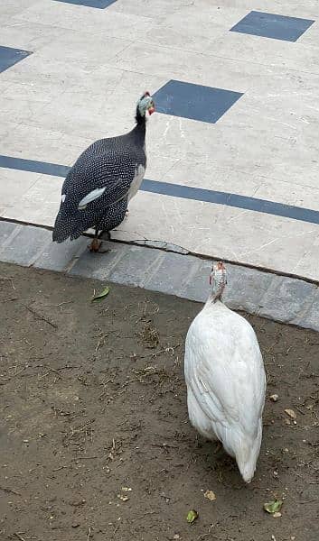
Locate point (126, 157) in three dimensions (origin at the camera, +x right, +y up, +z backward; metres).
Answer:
(-0.21, 0.70, -5.98)

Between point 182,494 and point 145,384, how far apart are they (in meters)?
0.80

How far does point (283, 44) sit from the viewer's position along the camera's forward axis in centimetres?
905

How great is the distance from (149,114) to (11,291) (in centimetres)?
148

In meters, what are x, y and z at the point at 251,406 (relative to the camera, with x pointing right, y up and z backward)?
(0.40, -0.60, -4.26)

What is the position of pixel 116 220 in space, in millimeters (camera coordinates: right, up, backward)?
(-267, 309, -5980)

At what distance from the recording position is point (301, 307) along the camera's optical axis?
5676 millimetres

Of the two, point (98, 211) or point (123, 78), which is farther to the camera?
point (123, 78)

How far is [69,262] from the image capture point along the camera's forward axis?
6066 mm

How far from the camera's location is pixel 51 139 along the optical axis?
733 cm

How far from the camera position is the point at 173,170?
22.9ft

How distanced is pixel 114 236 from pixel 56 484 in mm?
2226

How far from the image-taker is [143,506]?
4.37m

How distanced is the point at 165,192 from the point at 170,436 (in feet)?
7.87

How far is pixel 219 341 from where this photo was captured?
14.8 feet

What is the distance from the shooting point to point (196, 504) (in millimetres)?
4379

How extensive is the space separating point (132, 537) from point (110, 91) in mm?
4690

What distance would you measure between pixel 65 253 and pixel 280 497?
237 cm

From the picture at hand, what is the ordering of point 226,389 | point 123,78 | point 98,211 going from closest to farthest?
point 226,389 < point 98,211 < point 123,78

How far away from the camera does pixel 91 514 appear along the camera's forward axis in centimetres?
432

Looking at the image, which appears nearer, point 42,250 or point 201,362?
point 201,362

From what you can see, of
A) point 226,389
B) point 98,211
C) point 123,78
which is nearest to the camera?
point 226,389

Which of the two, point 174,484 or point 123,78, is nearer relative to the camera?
point 174,484
